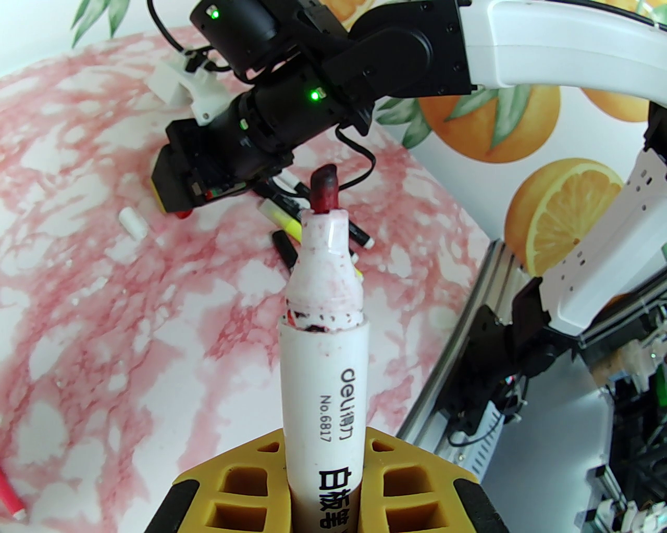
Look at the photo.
Work out whether pixel x=561, y=199 or pixel x=399, y=455 is the more distant one.
=> pixel x=561, y=199
Work out whether pixel x=256, y=484 or pixel x=534, y=135 is the more distant one.
=> pixel x=534, y=135
Work out whether pixel x=518, y=188 or pixel x=393, y=71 is the more distant one.
=> pixel x=518, y=188
Less than 42 inches from the camera: is that where pixel x=198, y=42 is? True or false?
=> true
how far pixel x=399, y=455 from pixel x=518, y=188
A rough figure will do. Write numbers in words.
=> twenty-five inches
